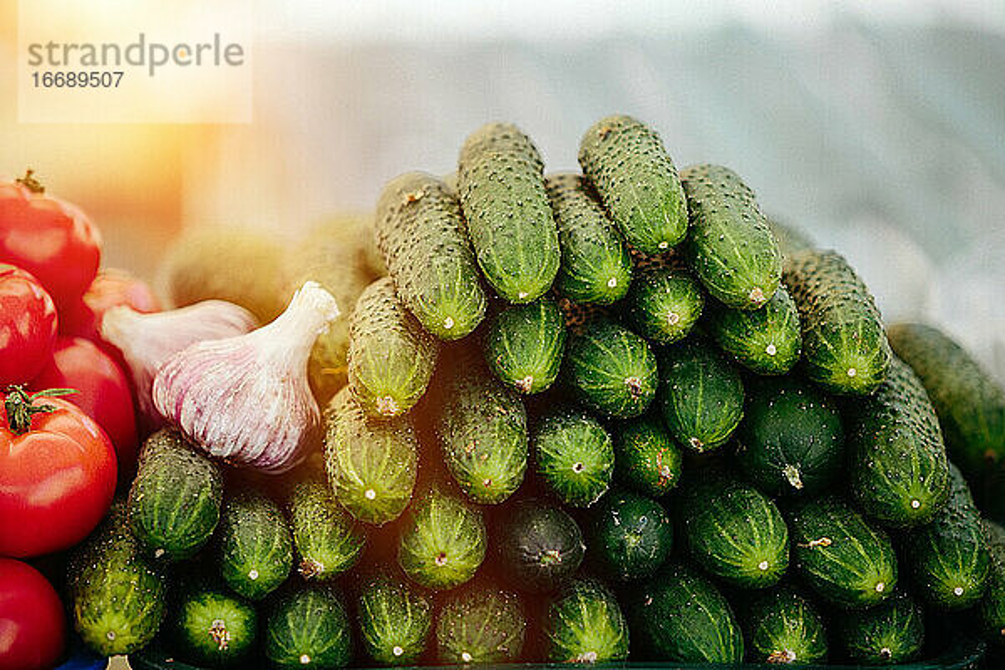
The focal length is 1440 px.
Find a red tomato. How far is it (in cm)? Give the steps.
Pixel: (94, 391)
Edge pixels: (56, 340), (134, 459)
Size in the image = √((134 - 56)² + (459 - 340)²) = 142 px
Real size ≈ 5.8 cm
Distance from the camera = focal length × real size / size in the image = 1440 × 5.8 / 142 = 58.8 cm
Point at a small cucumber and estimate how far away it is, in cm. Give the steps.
Pixel: (508, 211)
Edge pixels: (488, 124), (528, 302)
Size in the image = √((528 - 488)² + (302 - 124)²) = 182 px
Real size ≈ 7.0 cm
Distance from the camera = focal length × real size / size in the image = 1440 × 7.0 / 182 = 55.4 cm
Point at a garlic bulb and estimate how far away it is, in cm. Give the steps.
Pixel: (252, 389)
Edge pixels: (191, 441), (337, 310)
Size in the image = √((337 - 191)² + (441 - 310)²) = 196 px
Real size ≈ 7.6 cm
Distance from the camera = focal length × real size / size in the image = 1440 × 7.6 / 196 = 55.8 cm
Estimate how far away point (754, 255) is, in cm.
55.1
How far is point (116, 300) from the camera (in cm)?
62.1
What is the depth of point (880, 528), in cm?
56.7
